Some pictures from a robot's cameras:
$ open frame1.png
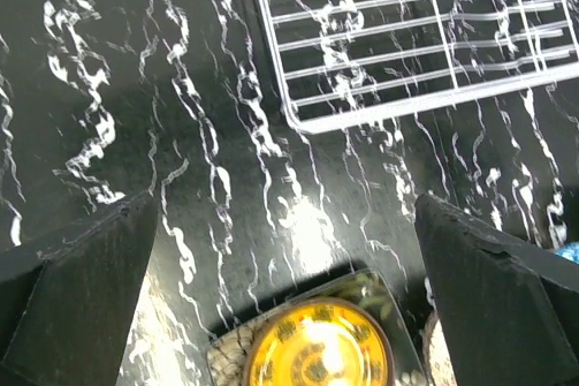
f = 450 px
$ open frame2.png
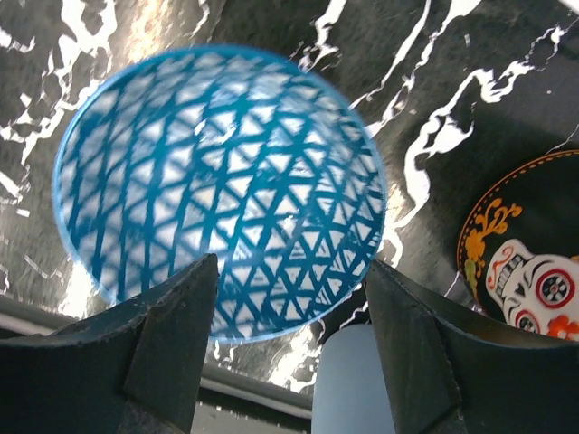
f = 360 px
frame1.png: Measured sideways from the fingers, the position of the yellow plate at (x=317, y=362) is 2.5 centimeters to the right.
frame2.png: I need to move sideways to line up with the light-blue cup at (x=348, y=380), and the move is 3.0 centimeters to the right.
